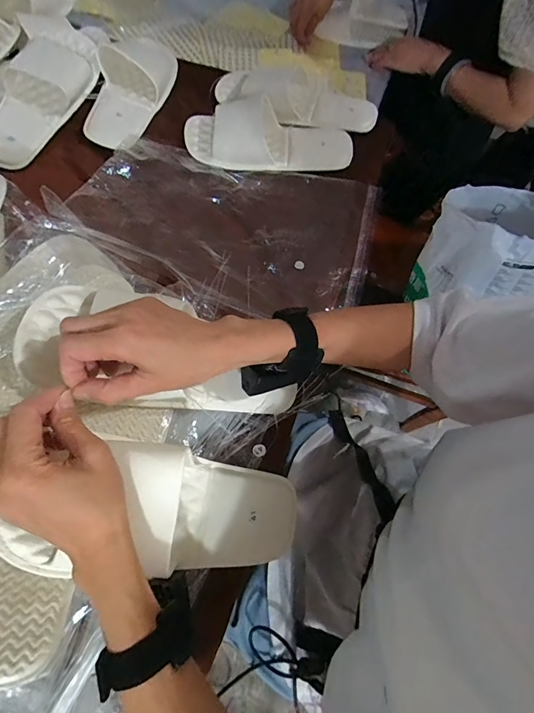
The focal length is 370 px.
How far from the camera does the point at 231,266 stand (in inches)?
18.59

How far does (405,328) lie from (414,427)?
0.90 m

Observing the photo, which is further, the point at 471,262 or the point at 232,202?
the point at 471,262

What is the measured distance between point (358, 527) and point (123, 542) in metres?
0.31

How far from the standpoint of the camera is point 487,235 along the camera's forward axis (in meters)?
0.62

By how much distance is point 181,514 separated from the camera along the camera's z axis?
0.34 metres

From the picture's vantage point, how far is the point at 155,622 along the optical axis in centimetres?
24.9

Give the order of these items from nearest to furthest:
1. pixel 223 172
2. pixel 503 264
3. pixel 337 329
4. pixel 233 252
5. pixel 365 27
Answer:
pixel 337 329, pixel 233 252, pixel 223 172, pixel 503 264, pixel 365 27

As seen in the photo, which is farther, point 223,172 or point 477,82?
point 477,82

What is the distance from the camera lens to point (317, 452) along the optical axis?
60.0 centimetres

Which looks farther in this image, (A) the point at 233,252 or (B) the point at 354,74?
(B) the point at 354,74

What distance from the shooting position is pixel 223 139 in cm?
53.9

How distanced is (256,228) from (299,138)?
0.561 ft

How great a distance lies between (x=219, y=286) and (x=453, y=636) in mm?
387

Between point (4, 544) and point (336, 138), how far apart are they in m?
0.63

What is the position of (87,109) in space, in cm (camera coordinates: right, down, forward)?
(-26.9, -36.9, 55.2)

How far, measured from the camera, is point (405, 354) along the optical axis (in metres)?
0.35

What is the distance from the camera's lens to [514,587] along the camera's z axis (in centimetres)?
18.3

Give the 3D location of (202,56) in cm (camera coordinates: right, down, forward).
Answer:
(-14.2, -66.2, 81.4)

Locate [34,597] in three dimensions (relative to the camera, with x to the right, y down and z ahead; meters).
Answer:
(-0.180, 0.186, 0.285)

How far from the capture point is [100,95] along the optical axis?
1.873 feet

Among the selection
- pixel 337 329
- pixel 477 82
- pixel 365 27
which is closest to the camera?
pixel 337 329

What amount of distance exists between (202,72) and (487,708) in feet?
2.70
